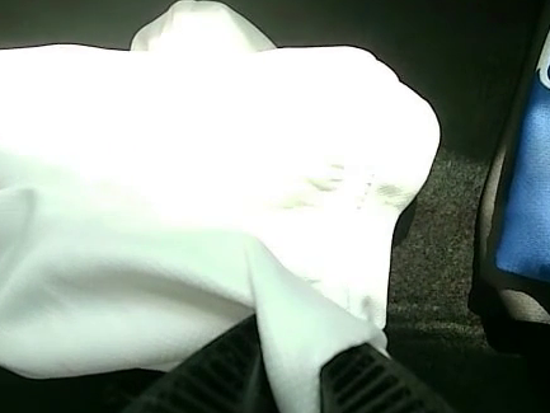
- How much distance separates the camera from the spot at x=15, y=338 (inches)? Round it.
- 6 inches.
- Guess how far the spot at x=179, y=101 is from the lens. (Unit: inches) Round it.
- 7 inches.
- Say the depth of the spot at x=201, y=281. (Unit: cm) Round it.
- 14 centimetres.
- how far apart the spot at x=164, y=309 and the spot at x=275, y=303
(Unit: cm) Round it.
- 3 centimetres.
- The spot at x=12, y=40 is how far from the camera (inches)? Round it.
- 9 inches.
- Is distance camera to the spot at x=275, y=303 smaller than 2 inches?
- No.
